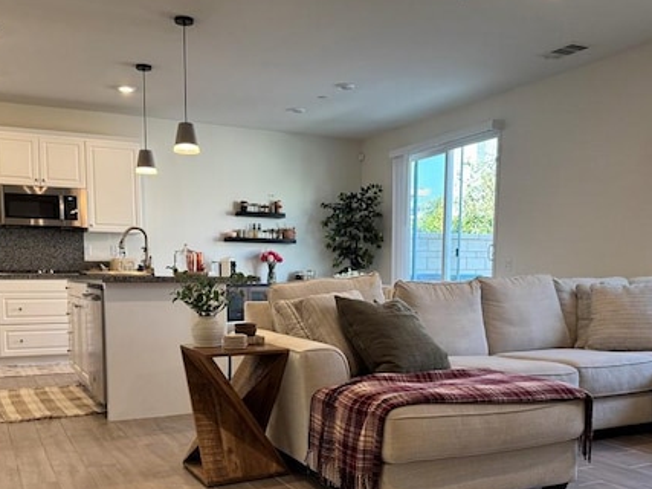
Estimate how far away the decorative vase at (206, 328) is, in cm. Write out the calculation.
Opposite edges: (208, 315), (208, 347)
Actual size ≈ 15.5 cm
Apparent size = 347 - 315 = 32 px
Focal length ≈ 650 px
Distance = focal length · actual size / apparent size = 650 · 15.5 / 32 = 314.8 cm
